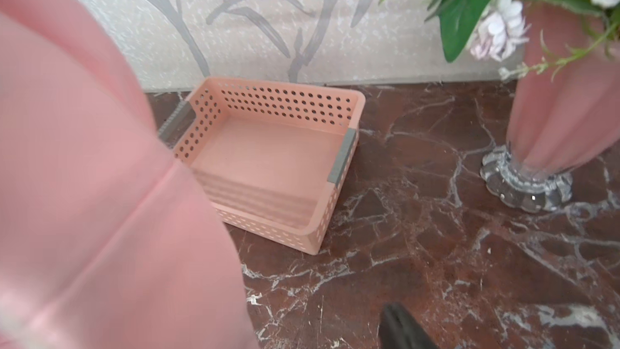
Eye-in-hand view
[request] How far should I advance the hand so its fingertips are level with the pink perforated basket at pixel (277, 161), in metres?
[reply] ~0.339 metres.
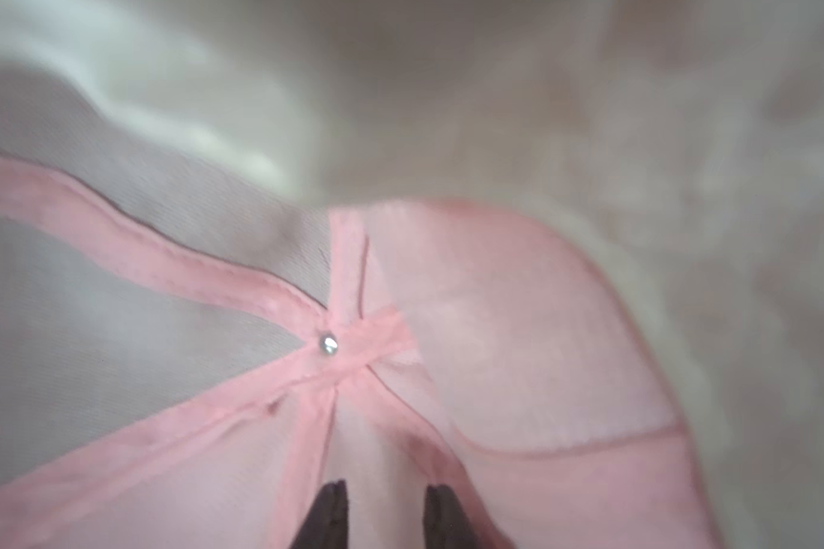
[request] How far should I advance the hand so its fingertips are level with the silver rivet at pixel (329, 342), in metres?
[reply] ~0.044 metres.
